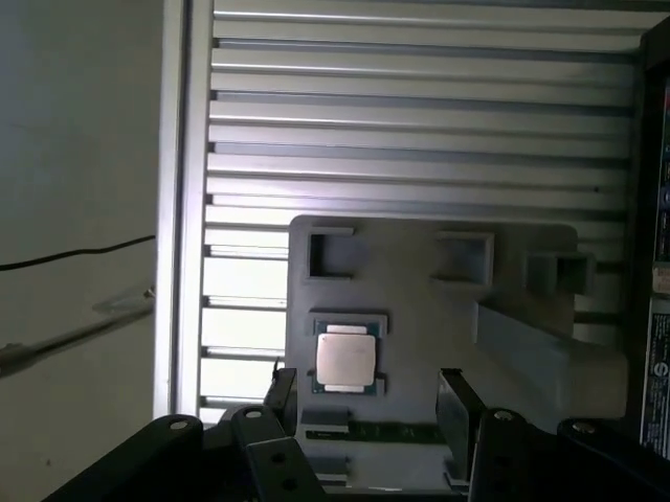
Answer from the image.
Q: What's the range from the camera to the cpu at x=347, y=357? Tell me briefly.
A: It's 29.9 cm away.
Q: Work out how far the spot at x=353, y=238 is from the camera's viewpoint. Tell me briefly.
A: Estimated at 31.1 cm.
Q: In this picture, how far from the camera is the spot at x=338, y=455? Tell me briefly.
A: Roughly 31.7 cm.
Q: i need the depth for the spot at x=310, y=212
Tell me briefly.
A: It's 31.8 cm away.
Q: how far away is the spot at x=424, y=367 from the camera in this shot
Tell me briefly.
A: Roughly 31.4 cm.
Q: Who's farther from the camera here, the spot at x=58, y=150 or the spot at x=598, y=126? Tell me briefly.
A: The more distant is the spot at x=58, y=150.
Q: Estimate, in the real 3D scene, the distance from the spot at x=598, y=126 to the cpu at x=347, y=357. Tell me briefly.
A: That's roughly 25.7 cm.
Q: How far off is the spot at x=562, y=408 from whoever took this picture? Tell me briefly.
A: Close to 17.7 cm.
